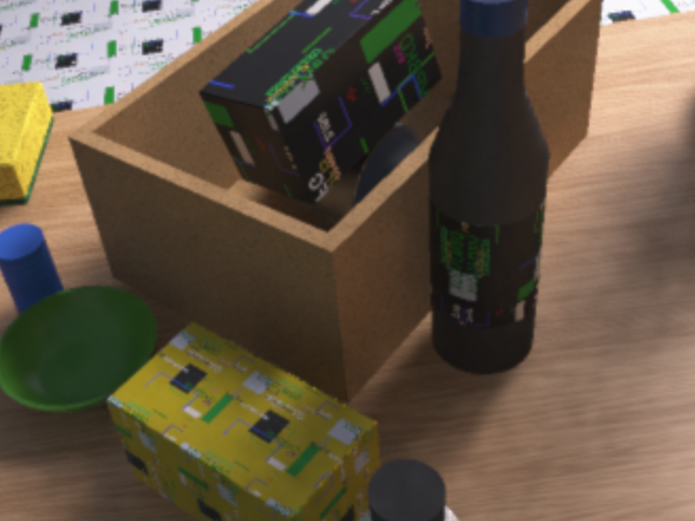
the surface at (100, 435) distance from viewpoint (centimetres): 56.6
less depth (the surface at (195, 306) vs the surface at (446, 18)): surface at (195, 306)
sensor-to-surface at (170, 401) distance (centimetres): 49.3
measured distance the surface at (535, 166) to the surface at (20, 130) (centimetres): 42.4
the surface at (85, 306) z-depth (centimetres): 62.3
closer: the surface at (535, 166) or the surface at (20, 130): surface at (535, 166)
